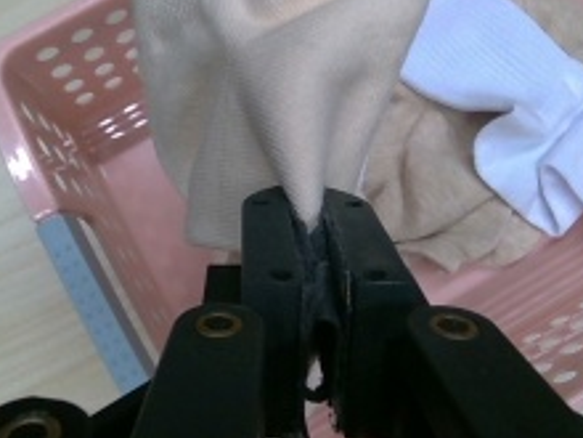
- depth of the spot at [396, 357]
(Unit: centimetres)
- 8.1 centimetres
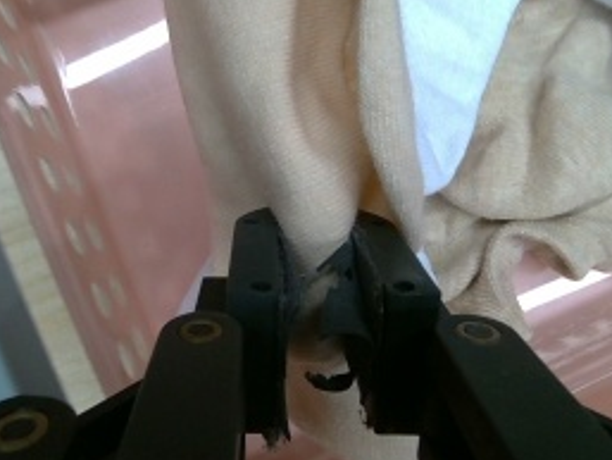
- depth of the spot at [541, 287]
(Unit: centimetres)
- 16.9 centimetres
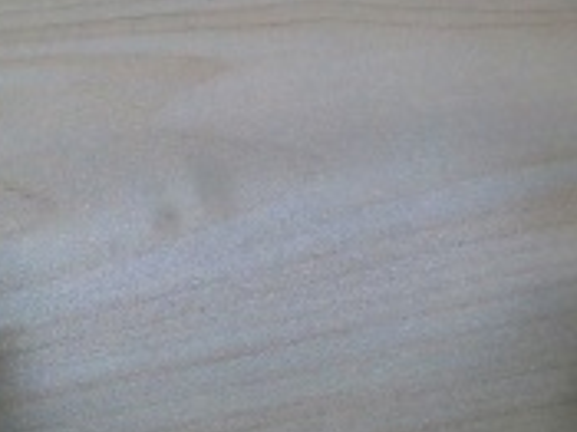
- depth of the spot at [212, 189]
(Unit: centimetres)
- 11.0 centimetres
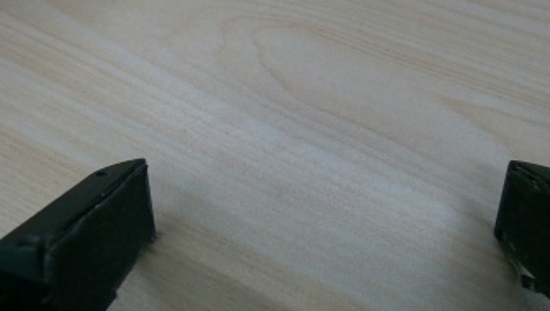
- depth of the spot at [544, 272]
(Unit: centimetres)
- 7.5 centimetres
